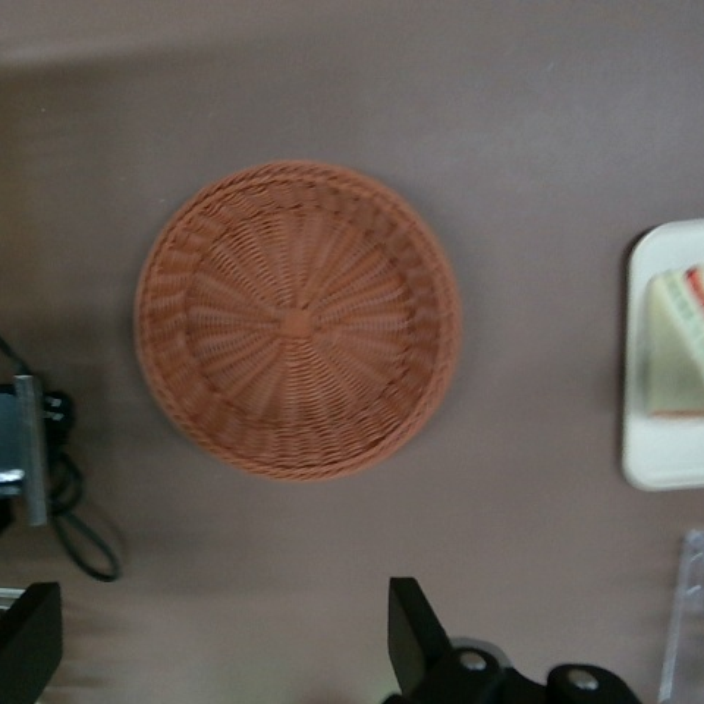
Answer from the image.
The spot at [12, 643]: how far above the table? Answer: about 46.9 centimetres
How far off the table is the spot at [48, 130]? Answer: about 0.0 centimetres
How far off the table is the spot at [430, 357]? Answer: about 4.2 centimetres
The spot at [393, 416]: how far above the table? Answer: about 3.8 centimetres
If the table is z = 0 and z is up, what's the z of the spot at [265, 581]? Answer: about 0.0 centimetres
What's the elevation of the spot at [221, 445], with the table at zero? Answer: about 4.6 centimetres
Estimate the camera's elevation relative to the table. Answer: about 55.9 centimetres
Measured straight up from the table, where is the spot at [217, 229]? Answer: about 2.5 centimetres
